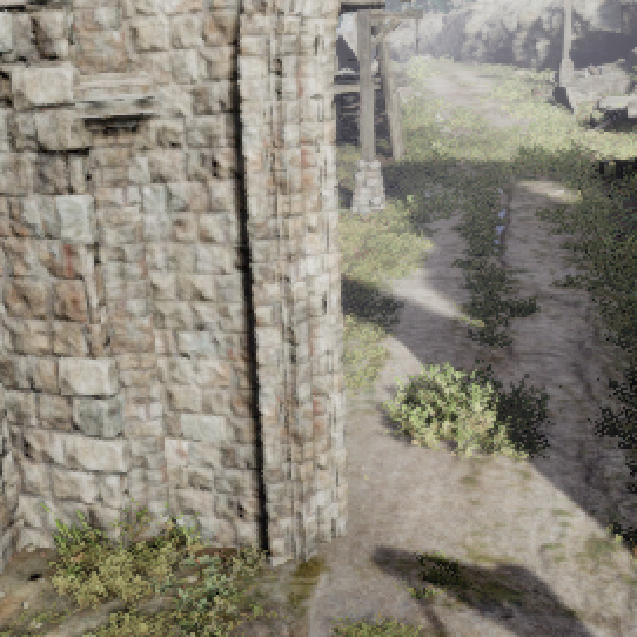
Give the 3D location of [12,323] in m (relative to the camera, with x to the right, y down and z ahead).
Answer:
(-3.17, 0.04, 7.45)

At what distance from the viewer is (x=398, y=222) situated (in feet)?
58.7

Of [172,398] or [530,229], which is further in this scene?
[530,229]

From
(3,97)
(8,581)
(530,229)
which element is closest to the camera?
(3,97)

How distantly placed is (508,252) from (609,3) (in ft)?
94.1

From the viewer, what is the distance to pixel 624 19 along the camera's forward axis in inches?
1417

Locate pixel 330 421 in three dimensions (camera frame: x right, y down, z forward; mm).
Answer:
(68, 1011, 7662)

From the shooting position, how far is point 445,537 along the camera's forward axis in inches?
317

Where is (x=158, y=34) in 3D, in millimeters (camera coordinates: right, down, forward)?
(-1477, -2600, 6574)

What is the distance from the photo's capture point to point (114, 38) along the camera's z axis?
6.54 m

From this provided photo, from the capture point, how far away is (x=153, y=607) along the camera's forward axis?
24.5ft

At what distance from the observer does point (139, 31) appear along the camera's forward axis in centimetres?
660

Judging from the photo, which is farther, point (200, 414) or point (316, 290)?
point (200, 414)

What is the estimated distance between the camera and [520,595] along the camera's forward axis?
24.0 ft

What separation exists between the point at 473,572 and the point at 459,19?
56.8 meters

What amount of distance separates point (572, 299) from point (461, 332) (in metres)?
2.20

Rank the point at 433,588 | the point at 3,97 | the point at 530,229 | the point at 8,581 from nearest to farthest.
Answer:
1. the point at 3,97
2. the point at 433,588
3. the point at 8,581
4. the point at 530,229

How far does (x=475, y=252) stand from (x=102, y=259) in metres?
9.77

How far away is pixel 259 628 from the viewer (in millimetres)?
7071

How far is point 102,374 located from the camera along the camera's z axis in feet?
23.9

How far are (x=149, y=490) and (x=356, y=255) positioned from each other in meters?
9.19

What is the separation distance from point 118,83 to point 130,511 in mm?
4455

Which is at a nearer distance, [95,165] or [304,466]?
[95,165]
